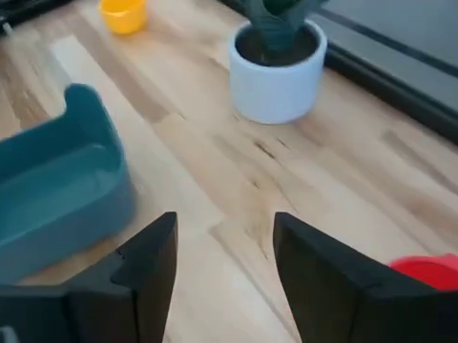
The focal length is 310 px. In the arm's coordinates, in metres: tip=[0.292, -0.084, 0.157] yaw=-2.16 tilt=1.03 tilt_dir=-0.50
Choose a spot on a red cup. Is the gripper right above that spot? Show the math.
Red cup: at (436, 272)
Spot straight below the gripper: (243, 327)
Error right in the image ≈ 0.130 m
Error up in the image ≈ 0.021 m
Image right, in the arm's axes = (cos(yaw), sin(yaw)) = (cos(-2.16), sin(-2.16)) = (-0.556, -0.831)
Image up, in the arm's axes = (-sin(yaw), cos(yaw)) = (0.831, -0.556)
Move = error right · image right + error up · image up = 0.130 · (-0.556, -0.831) + 0.021 · (0.831, -0.556) = (-0.055, -0.120) m
Target = tip + move = (0.292, -0.084) + (-0.055, -0.120) = (0.237, -0.204) m
Length of the move = √((-0.055)² + (-0.120)²) = 0.132 m
Lined up (within 0.02 m)? 0.132 ≥ 0.02, so no
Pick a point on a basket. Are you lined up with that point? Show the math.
Basket: at (13, 206)
Spot straight below the gripper: (243, 327)
Error right in the image ≈ -0.227 m
Error up in the image ≈ 0.119 m
Image right, in the arm's axes = (cos(yaw), sin(yaw)) = (cos(-2.16), sin(-2.16)) = (-0.556, -0.831)
Image up, in the arm's axes = (-sin(yaw), cos(yaw)) = (0.831, -0.556)
Move = error right · image right + error up · image up = -0.227 · (-0.556, -0.831) + 0.119 · (0.831, -0.556) = (0.225, 0.122) m
Target = tip + move = (0.292, -0.084) + (0.225, 0.122) = (0.517, 0.038) m
Length of the move = √(0.225² + 0.122²) = 0.256 m
Lined up (within 0.02 m)? 0.256 ≥ 0.02, so no
